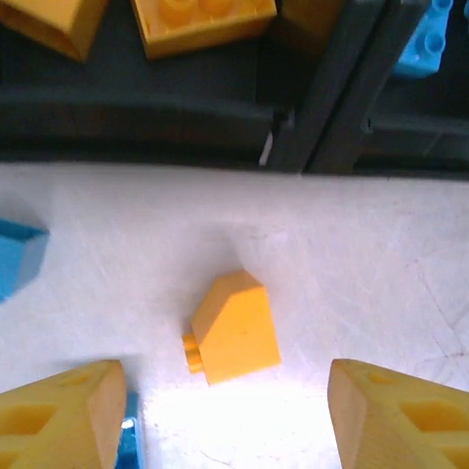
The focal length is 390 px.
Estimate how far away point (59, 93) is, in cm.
10.9
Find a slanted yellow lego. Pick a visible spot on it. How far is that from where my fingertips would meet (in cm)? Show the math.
Where the fingertips would meet: pixel (226, 380), depth ≈ 9.3 cm
Slanted yellow lego: pixel (231, 332), depth ≈ 13.9 cm
Forward = object depth − fingertip depth = 13.9 − 9.3 = 4.6 cm
Right of the fingertips ≈ 0.2 cm
Down from the fingertips ≈ 0.0 cm
Distance = √(forward² + right² + down²) = √(4.6² + 0.2² + 0.0²) = 4.6 cm
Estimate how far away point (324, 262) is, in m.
0.177
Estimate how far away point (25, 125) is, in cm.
11.5
